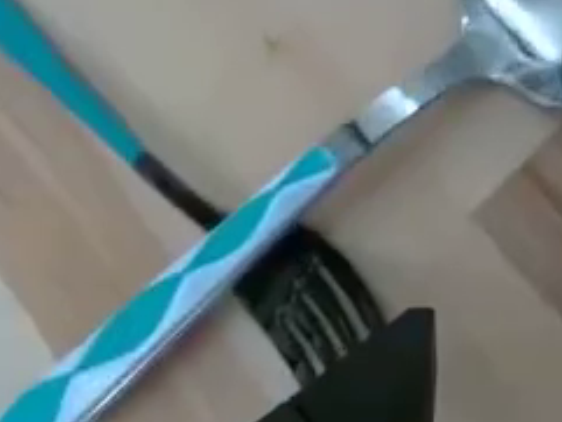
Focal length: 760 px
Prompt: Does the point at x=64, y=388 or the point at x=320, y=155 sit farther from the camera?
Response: The point at x=64, y=388.

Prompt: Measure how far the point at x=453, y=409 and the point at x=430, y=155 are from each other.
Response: 4.4cm.

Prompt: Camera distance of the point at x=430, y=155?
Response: 12.6cm.

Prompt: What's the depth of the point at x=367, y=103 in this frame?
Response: 13.3cm.

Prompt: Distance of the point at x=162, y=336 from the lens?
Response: 14.8cm.

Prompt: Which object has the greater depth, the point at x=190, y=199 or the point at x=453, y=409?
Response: The point at x=190, y=199.

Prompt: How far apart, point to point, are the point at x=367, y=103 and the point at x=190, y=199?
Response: 4.1cm.

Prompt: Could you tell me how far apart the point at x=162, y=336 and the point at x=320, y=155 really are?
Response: 4.6cm.

